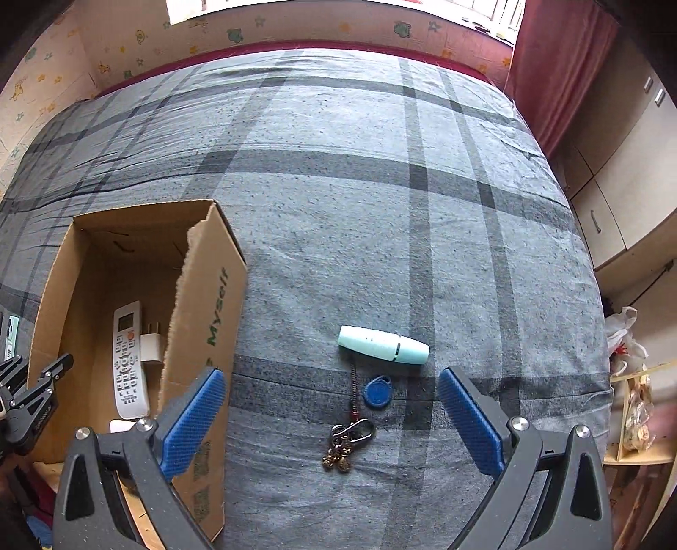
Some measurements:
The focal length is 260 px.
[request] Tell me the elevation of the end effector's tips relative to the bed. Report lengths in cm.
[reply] 11.5 cm
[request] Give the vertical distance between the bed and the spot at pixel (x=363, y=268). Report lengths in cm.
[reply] 0.0 cm
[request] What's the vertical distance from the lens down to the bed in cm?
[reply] 24.9 cm
